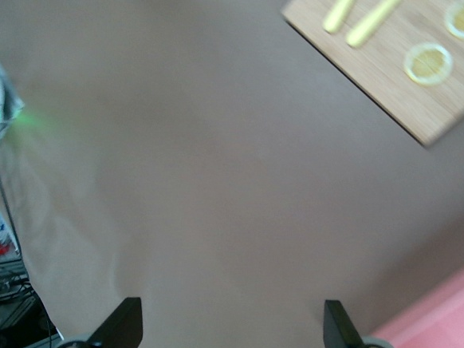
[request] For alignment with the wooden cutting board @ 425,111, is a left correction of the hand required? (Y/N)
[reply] N
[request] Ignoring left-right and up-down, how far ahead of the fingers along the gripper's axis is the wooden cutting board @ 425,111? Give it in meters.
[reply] 0.311 meters
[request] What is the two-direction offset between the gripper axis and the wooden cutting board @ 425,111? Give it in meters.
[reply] right 0.267 meters / up 0.146 meters
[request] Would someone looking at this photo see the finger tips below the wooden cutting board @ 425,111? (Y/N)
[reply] Y
